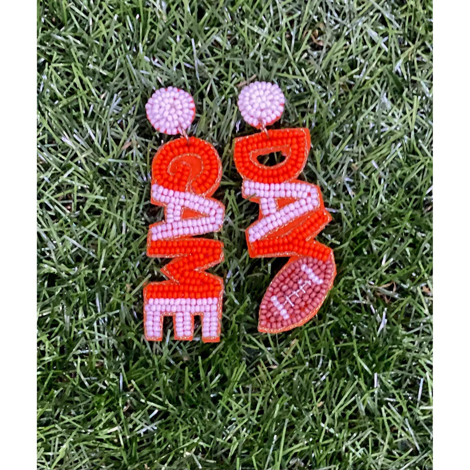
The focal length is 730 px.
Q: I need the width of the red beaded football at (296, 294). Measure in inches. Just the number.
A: 0.7
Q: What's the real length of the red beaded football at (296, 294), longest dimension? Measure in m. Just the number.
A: 0.035
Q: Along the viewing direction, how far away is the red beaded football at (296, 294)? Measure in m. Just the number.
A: 0.243
